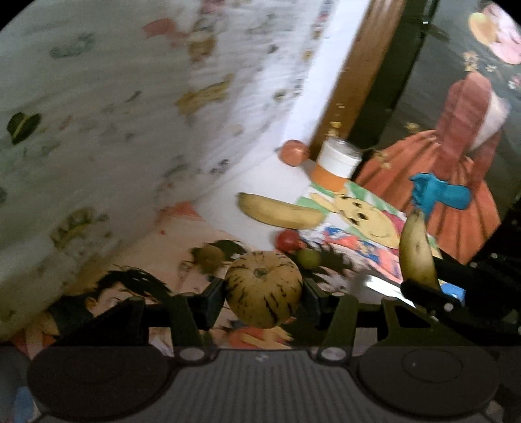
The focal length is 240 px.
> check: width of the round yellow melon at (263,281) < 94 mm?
Yes.
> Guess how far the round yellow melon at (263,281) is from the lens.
131 mm.
